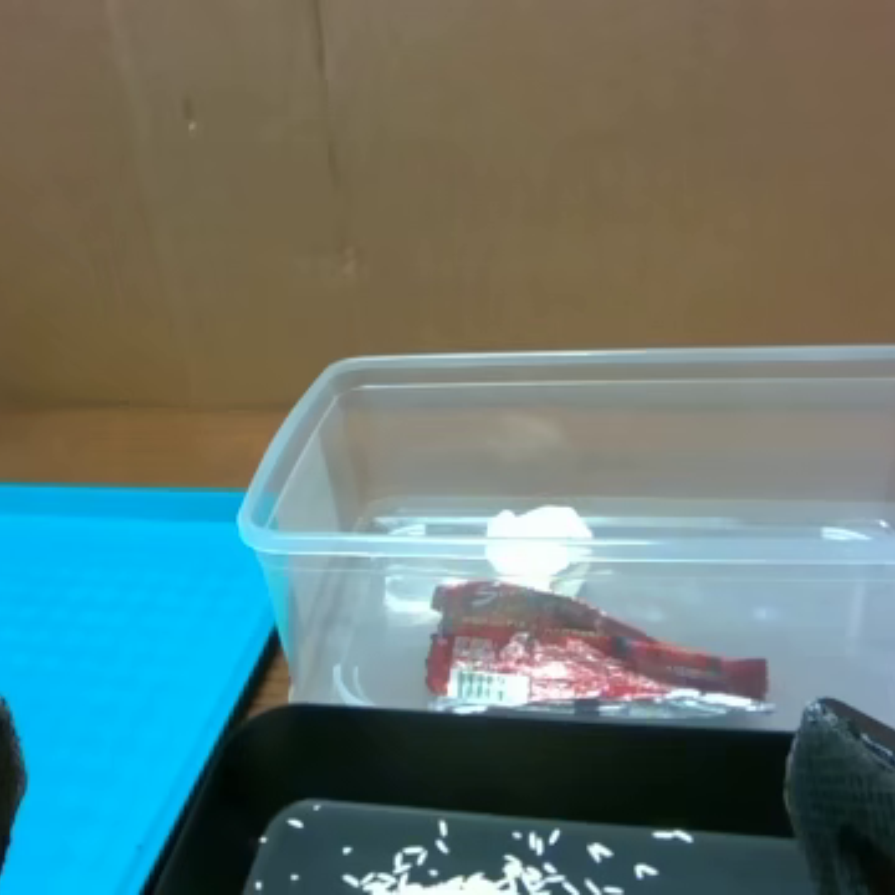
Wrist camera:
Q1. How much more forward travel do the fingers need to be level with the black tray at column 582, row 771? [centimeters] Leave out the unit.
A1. 13.7

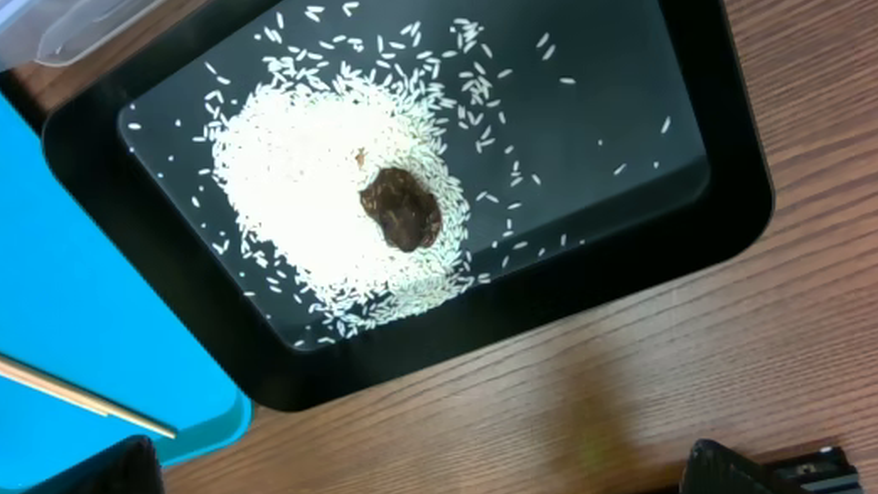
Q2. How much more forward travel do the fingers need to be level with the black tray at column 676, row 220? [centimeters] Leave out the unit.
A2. 17.3

